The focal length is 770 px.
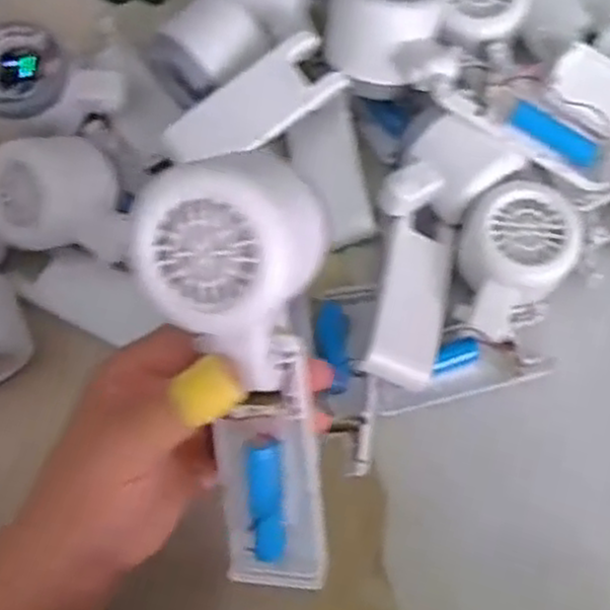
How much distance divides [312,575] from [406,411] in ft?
0.414

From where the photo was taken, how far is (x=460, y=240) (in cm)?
42.3

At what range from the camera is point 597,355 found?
1.377ft

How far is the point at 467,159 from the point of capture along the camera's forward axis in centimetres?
40.2

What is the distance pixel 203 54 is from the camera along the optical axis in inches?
16.80

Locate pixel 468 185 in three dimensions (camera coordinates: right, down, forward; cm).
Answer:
(8.6, -6.3, 40.6)

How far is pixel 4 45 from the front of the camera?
0.433 meters

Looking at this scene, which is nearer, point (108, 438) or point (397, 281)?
point (108, 438)

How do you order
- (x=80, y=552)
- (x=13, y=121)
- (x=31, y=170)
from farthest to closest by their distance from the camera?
1. (x=13, y=121)
2. (x=31, y=170)
3. (x=80, y=552)

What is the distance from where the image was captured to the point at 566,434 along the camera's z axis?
1.355 ft

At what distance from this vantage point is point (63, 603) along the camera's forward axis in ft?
0.973

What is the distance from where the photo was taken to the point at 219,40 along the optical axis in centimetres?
43.0

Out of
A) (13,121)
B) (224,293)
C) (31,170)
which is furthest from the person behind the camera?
(13,121)

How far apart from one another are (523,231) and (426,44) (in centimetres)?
11.1

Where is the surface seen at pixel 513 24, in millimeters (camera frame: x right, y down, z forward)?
(118, -159, 435)

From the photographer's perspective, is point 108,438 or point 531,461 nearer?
point 108,438

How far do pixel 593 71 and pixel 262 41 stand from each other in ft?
0.604

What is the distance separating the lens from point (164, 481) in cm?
30.7

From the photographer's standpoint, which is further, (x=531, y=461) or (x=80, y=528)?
(x=531, y=461)

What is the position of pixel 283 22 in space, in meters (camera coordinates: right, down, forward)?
(-0.012, -0.162, 0.442)

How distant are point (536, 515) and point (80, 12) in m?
0.405

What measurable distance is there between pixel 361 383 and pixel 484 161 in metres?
0.133

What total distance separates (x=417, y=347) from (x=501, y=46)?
0.177 m
